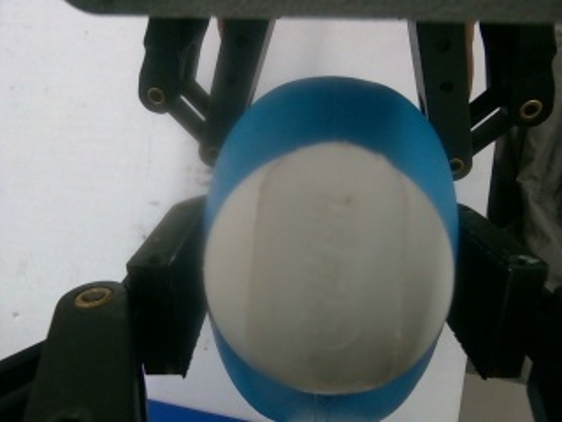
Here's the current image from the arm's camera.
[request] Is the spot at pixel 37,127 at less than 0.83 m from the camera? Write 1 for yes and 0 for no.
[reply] 1
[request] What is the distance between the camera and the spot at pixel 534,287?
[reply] 0.070 m
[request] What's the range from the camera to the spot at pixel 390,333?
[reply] 0.067 m
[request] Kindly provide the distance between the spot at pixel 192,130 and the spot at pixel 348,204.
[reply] 0.069 m
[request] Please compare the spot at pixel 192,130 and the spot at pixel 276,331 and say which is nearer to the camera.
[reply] the spot at pixel 276,331
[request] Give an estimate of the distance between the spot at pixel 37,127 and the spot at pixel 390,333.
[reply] 0.406 m
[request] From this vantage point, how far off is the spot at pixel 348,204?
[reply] 0.065 m
